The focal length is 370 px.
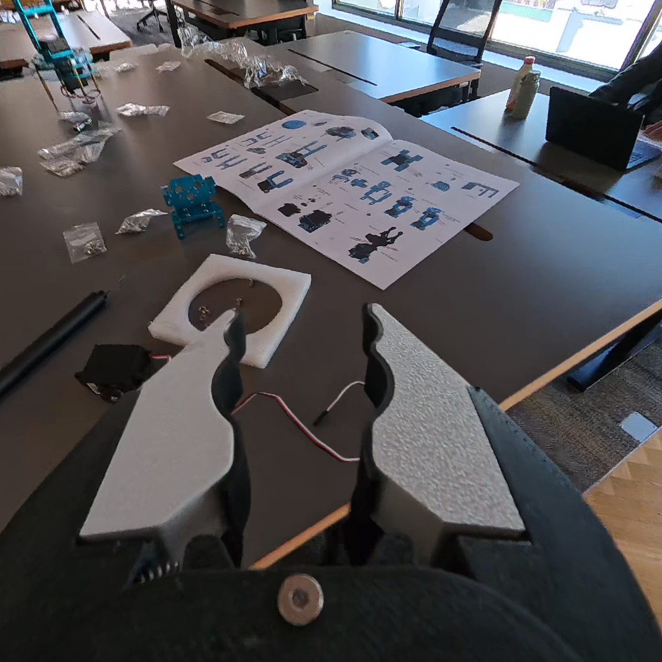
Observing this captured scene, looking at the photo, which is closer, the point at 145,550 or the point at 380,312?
the point at 145,550

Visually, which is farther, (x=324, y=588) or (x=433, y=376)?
(x=433, y=376)

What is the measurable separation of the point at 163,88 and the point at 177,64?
0.545ft

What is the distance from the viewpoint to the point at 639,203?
1.220m

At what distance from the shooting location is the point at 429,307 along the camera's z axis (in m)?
0.369

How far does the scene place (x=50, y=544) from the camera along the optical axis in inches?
2.22

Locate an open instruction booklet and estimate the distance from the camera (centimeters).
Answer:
(344, 192), 50.7 centimeters

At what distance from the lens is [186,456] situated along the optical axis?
7.3cm

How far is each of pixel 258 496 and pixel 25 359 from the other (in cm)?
23.7

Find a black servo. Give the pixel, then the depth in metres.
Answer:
(114, 370), 0.289 metres

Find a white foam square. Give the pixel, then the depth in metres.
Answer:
(281, 284), 0.375 metres

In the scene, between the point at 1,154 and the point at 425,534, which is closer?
the point at 425,534

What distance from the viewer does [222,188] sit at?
502mm

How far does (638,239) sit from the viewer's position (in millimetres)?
444

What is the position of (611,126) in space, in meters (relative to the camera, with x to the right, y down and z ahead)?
(0.887, -0.647, 1.272)

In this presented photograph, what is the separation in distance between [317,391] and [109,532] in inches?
9.71

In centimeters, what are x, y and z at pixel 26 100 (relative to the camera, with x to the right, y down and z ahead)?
(-65.0, -48.8, 76.7)

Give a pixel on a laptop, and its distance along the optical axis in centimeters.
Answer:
(594,129), 132.3 centimeters

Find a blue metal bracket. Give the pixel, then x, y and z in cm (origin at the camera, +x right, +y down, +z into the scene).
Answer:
[189,201], at (-16.7, -15.1, 43.4)

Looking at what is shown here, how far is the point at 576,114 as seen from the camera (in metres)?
1.340

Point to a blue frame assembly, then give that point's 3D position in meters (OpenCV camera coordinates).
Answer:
(63, 56), at (-0.517, -0.527, 0.702)

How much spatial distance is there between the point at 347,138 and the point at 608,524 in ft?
4.556

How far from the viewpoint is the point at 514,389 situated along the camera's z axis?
1.011 ft
